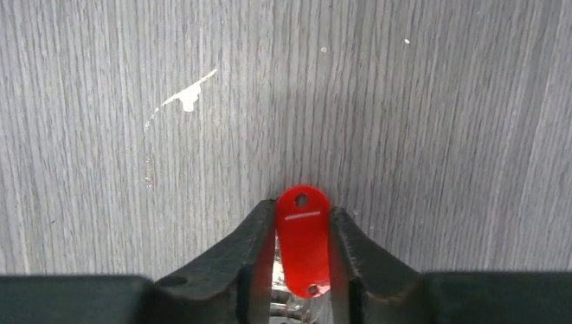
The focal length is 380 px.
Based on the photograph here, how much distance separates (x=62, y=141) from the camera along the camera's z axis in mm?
151

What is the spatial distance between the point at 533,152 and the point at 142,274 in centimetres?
16.7

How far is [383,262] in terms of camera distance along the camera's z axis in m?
0.085

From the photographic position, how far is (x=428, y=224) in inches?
5.84

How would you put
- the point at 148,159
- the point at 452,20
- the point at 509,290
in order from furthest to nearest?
1. the point at 148,159
2. the point at 452,20
3. the point at 509,290

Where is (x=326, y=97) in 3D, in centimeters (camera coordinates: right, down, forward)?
(1.5, -2.4, 13.9)

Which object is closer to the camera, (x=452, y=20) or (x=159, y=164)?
(x=452, y=20)

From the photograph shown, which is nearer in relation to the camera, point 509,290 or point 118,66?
point 509,290

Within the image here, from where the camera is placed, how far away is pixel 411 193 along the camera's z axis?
14.6cm

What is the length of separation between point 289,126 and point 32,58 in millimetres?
99

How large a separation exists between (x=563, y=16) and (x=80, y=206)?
0.198m

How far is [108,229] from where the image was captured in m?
0.159

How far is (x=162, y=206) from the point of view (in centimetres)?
15.5

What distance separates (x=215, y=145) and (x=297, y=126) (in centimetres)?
3.3

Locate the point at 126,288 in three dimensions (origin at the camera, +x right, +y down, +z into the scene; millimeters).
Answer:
(-15, 12, 35)

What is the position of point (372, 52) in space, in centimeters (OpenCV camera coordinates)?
(3.1, -4.0, 13.4)

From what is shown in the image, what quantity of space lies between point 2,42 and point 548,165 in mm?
212

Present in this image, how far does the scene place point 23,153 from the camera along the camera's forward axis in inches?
6.04

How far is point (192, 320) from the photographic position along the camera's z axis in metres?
0.048

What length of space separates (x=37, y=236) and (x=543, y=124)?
0.209 meters

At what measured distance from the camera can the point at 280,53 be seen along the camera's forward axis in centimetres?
13.7

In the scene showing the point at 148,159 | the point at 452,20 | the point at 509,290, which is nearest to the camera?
the point at 509,290

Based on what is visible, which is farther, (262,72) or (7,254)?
(7,254)
